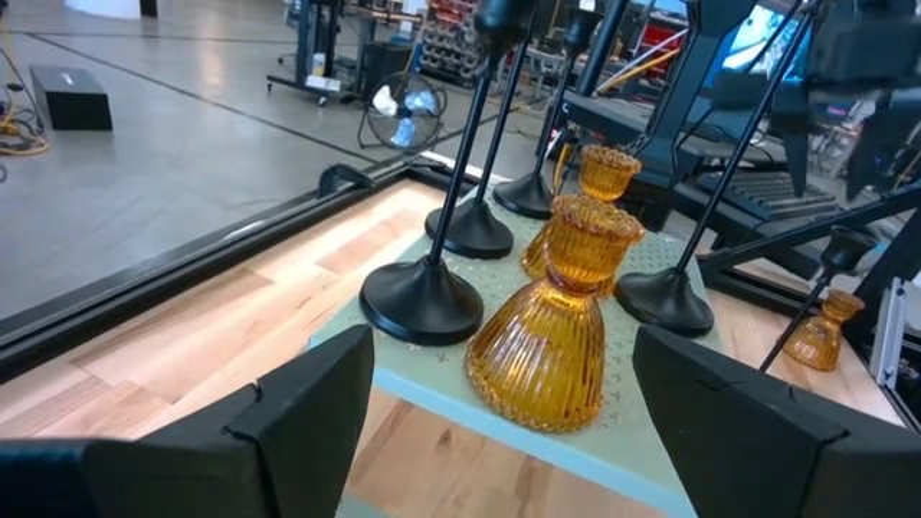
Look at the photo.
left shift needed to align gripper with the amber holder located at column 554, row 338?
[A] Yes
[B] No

B

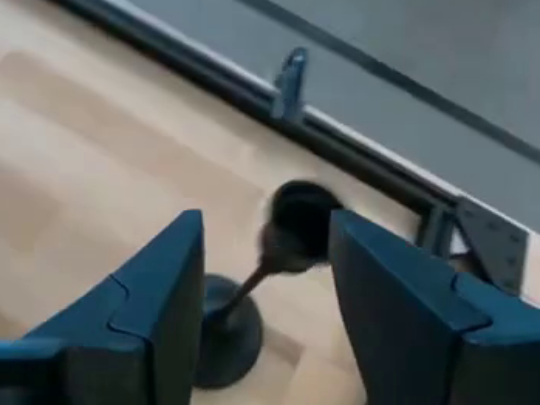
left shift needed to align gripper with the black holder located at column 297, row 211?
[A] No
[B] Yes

A

